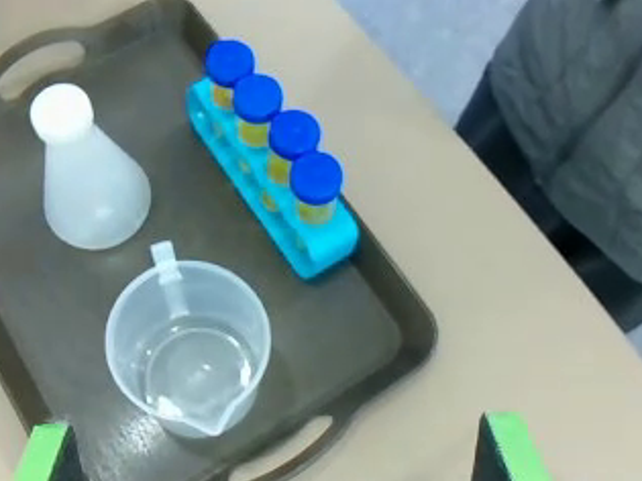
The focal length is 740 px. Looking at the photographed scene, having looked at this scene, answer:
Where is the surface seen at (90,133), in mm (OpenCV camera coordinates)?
(-148, -69, 458)

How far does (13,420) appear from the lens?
500mm

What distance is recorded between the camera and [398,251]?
57.7 centimetres

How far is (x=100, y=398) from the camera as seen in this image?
50.7 cm

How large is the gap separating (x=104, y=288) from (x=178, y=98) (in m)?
0.18

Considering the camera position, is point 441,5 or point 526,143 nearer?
point 526,143

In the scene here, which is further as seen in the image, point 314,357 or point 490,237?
point 490,237

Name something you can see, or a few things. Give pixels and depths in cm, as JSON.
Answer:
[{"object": "test tubes", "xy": [280, 141], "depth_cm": 47.3}]

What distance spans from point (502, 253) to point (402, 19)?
4.515 ft

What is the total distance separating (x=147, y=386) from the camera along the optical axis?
0.51 meters

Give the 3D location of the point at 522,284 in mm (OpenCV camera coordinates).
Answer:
(161, 35, 576)

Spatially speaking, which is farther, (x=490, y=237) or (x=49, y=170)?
(x=490, y=237)

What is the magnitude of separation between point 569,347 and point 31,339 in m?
0.41

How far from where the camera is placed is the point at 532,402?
0.54 metres

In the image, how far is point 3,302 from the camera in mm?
527

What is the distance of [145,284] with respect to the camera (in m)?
0.43

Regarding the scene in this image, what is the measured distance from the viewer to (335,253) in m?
0.52

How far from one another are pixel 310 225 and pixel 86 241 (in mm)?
171
